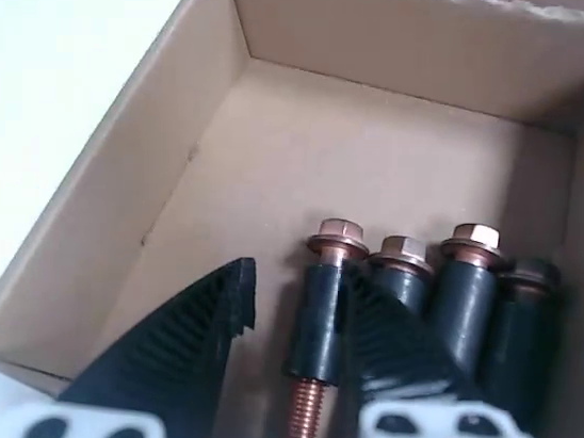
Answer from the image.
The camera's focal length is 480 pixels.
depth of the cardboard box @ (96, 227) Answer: It's roughly 15.7 cm from the lens.
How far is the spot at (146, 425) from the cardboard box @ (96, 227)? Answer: Approximately 9.6 cm.
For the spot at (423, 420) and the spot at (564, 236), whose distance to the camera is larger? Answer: Probably the spot at (564, 236).
